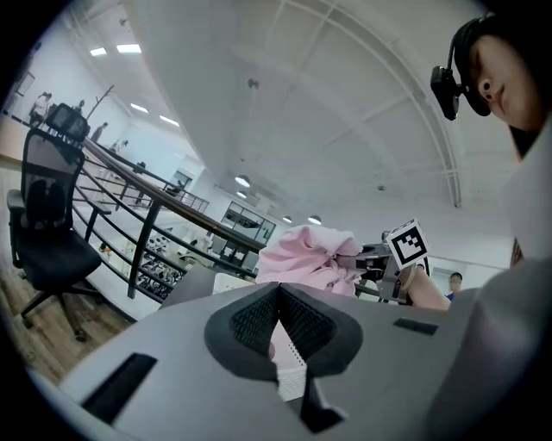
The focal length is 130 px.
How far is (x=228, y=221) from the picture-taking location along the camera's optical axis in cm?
667.5

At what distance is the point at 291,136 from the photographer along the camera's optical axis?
3.097 metres

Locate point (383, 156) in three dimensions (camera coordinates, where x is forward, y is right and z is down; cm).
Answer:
(232.9, 240.3, -142.1)

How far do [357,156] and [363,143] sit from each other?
0.416 meters

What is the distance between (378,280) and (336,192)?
471.3 cm

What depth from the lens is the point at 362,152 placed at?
256.6 centimetres

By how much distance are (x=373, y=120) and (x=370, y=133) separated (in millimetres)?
310

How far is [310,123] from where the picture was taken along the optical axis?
8.377ft

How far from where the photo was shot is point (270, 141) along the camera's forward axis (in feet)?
11.593

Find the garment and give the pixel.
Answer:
[306, 254]

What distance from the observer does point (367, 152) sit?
250.0 centimetres

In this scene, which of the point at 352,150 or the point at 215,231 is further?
the point at 352,150

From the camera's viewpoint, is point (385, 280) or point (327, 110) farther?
point (327, 110)

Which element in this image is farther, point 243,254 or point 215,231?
point 243,254

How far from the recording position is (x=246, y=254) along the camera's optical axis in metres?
8.227

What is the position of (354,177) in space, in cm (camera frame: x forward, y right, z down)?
(342.7, 223.3, -119.5)

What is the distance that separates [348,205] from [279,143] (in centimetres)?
358.9

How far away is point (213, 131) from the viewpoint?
292.2 cm
